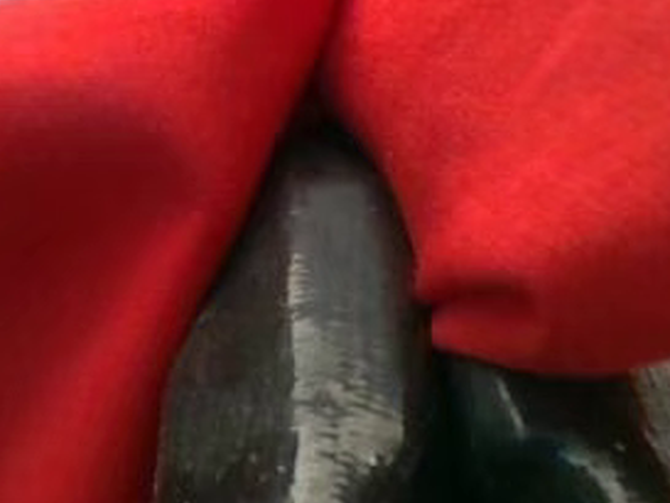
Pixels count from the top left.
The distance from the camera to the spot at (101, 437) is 6.6 centimeters.
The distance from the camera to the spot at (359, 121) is 7.1 centimeters.
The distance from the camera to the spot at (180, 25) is 6.8 centimeters.
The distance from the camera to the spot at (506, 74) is 6.3 centimeters.
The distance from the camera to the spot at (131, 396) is 6.5 centimeters.
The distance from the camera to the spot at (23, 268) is 6.9 centimeters.
